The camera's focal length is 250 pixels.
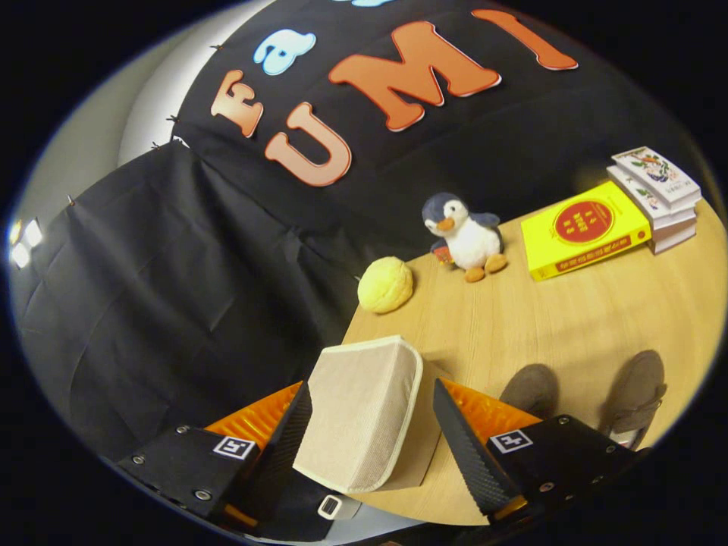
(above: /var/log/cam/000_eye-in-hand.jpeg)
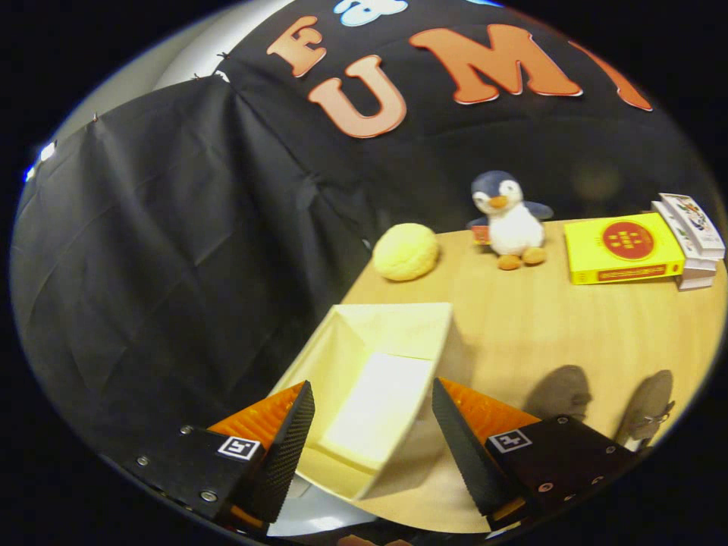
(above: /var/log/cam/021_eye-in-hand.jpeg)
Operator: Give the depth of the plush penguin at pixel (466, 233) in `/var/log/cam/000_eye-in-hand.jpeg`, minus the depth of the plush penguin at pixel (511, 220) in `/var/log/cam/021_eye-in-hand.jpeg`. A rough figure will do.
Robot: 9 cm
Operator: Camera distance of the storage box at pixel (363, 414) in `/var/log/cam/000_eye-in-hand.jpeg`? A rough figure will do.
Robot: 26 cm
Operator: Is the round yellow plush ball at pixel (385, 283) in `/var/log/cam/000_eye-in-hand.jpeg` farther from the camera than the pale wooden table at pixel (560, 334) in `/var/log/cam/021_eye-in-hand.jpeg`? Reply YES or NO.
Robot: YES
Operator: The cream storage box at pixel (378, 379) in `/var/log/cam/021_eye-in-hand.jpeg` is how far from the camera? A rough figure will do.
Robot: 41 cm
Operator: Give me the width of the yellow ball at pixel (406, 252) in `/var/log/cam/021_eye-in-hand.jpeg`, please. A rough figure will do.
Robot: 16 cm
